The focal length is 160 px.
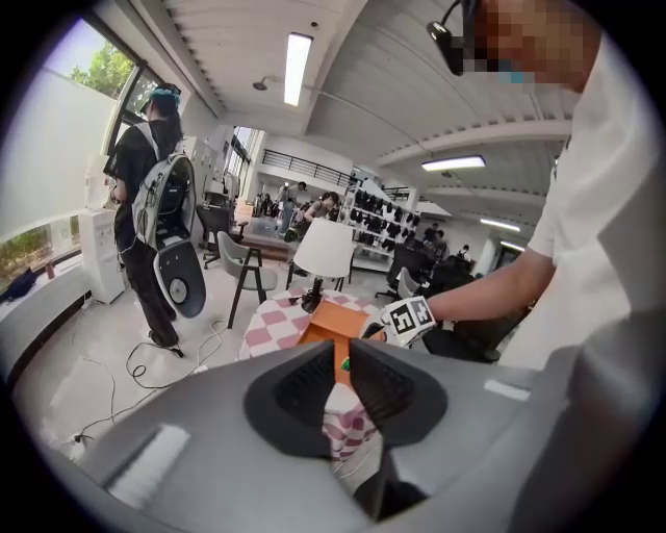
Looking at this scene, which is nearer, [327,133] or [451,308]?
[451,308]

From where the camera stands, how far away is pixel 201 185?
2.01m

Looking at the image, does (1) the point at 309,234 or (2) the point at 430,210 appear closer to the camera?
(1) the point at 309,234

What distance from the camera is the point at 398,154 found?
106.81 inches

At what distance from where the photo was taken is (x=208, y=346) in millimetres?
910

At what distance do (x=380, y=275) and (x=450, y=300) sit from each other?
146.86 inches

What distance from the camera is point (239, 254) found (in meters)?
1.36

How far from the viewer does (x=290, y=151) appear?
4368mm

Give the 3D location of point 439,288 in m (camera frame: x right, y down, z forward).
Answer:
(1.367, 0.326, 1.828)

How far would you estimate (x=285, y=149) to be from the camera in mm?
4308

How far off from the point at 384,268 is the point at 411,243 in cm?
202.9

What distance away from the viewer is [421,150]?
2.17 m

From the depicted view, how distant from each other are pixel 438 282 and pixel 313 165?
496.0cm

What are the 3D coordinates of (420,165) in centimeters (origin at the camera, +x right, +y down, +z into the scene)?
(181.0, -210.6, 276.1)

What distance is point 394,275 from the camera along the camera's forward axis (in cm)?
227.5

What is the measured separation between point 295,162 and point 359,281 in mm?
4321

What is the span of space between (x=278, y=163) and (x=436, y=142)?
4.52 meters

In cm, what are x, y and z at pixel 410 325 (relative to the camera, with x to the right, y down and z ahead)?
(14.3, 11.7, 27.2)

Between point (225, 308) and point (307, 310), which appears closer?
point (307, 310)

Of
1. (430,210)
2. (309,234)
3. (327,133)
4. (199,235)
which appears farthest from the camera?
(430,210)

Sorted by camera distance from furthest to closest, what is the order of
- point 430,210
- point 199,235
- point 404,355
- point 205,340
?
point 430,210 → point 199,235 → point 205,340 → point 404,355

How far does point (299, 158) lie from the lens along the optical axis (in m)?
4.49

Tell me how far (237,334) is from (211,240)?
1.40 metres
